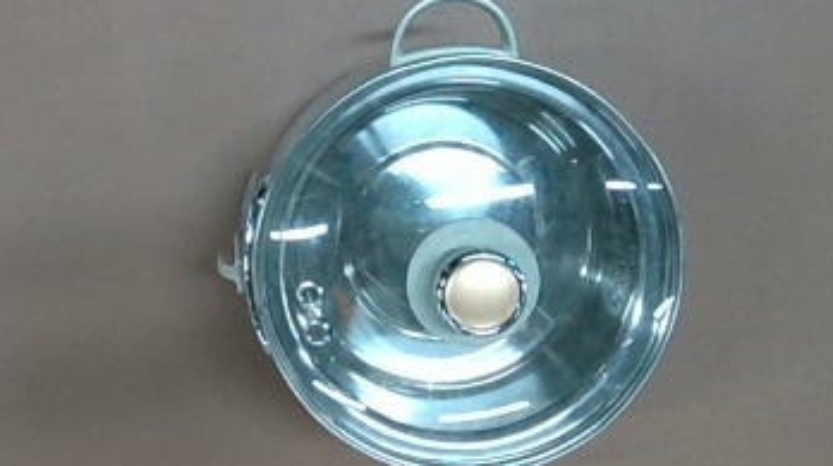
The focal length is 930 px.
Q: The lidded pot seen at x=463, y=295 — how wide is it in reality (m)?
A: 0.25 meters
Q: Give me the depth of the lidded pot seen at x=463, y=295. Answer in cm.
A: 47 centimeters
